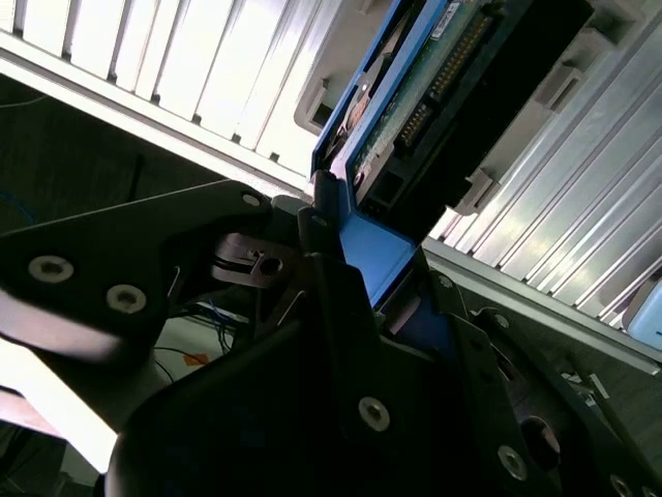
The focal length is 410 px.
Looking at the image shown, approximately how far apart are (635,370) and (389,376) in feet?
6.984

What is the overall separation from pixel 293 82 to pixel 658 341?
0.499m

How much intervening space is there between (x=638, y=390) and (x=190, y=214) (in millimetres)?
2259

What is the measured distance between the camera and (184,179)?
1277 mm

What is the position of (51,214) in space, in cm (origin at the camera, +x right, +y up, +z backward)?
(-92.8, 10.4, -134.8)

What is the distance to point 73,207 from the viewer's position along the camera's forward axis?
1.331 metres

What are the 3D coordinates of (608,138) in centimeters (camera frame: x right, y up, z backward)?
(27.0, 10.4, -39.2)

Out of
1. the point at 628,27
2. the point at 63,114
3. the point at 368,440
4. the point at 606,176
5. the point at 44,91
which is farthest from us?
the point at 63,114

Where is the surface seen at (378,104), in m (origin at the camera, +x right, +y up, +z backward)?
(0.018, 0.055, -0.157)

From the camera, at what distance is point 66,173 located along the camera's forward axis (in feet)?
4.174

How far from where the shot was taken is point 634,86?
0.369 m

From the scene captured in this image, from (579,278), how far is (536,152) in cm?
17.2

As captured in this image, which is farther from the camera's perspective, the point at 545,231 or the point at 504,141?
the point at 545,231

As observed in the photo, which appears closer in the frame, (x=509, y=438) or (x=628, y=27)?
(x=509, y=438)

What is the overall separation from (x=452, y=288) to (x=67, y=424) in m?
0.102

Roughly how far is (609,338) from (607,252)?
134 millimetres

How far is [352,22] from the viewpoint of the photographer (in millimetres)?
333

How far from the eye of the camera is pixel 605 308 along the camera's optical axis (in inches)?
19.52

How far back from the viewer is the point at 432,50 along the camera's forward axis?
0.128m

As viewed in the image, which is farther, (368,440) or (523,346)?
(523,346)

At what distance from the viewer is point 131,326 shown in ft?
0.215

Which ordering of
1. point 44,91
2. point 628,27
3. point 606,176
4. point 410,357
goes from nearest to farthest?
point 410,357 → point 628,27 → point 44,91 → point 606,176

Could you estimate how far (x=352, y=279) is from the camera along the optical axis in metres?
0.095
